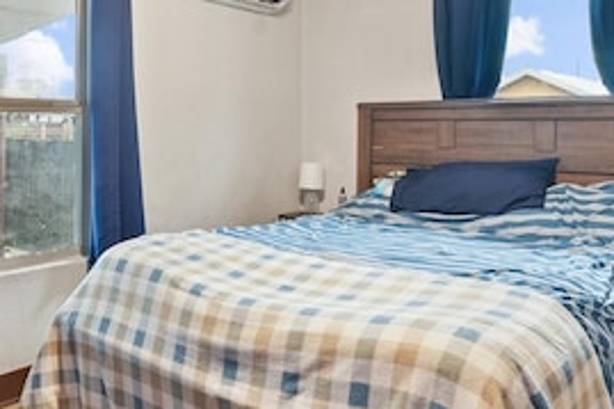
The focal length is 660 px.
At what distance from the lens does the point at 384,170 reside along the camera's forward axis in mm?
3997

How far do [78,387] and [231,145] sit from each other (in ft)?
6.31

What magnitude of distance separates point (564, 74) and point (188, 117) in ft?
6.52

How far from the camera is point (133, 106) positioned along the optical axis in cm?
313

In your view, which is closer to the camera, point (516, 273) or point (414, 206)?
point (516, 273)

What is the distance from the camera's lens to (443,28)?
3.72 metres

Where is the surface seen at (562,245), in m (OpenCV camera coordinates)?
(0.98, 0.14, 2.85)

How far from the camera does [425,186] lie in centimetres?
345

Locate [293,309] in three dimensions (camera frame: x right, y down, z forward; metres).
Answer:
(-0.05, 0.27, 1.86)

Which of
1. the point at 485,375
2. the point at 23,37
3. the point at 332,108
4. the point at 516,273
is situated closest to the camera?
the point at 485,375

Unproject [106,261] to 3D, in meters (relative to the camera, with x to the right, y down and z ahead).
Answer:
(-0.72, 0.20, 2.32)

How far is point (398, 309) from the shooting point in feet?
5.91

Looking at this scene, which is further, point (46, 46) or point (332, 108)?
point (332, 108)

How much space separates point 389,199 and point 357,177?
579 millimetres

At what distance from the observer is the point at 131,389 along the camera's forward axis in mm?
2114

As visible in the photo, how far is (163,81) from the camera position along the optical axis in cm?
342

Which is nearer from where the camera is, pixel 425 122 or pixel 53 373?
pixel 53 373

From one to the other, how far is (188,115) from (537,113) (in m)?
1.80

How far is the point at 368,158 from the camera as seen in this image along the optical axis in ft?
13.3

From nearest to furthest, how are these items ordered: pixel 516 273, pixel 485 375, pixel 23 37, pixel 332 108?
pixel 485 375 < pixel 516 273 < pixel 23 37 < pixel 332 108

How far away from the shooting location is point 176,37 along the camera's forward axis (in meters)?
3.48

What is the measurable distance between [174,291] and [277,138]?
2.31 meters

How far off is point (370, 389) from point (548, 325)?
19.0 inches
